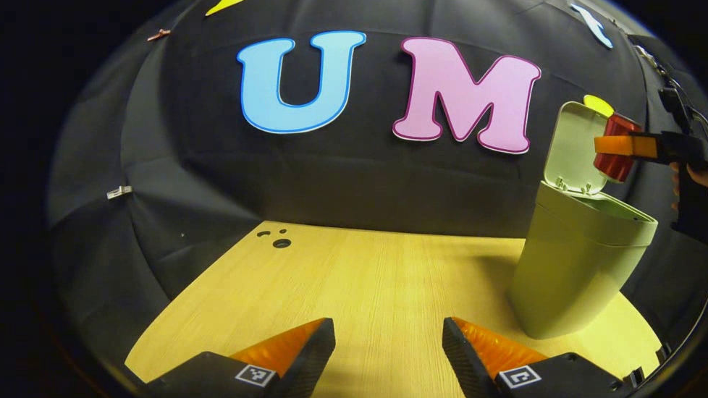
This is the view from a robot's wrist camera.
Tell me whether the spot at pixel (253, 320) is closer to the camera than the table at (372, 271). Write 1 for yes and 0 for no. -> 1
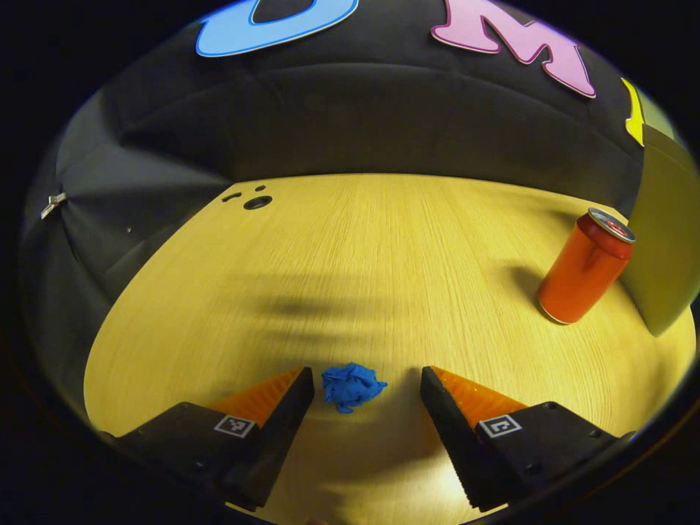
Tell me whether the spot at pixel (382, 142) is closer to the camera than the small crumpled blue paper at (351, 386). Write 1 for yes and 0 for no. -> 0
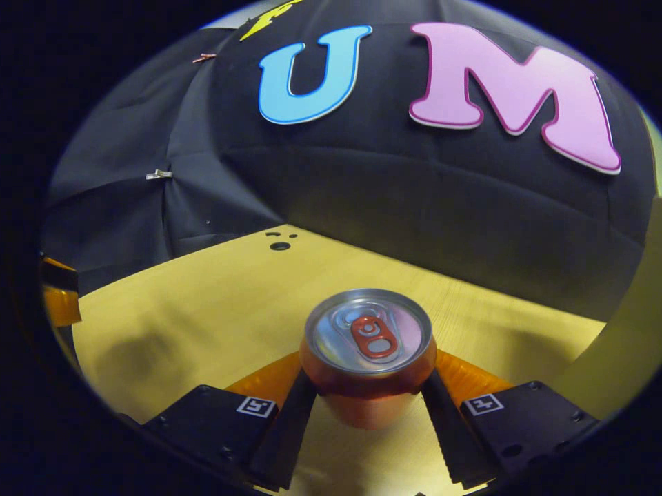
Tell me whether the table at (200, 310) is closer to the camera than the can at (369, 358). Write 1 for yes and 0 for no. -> 0
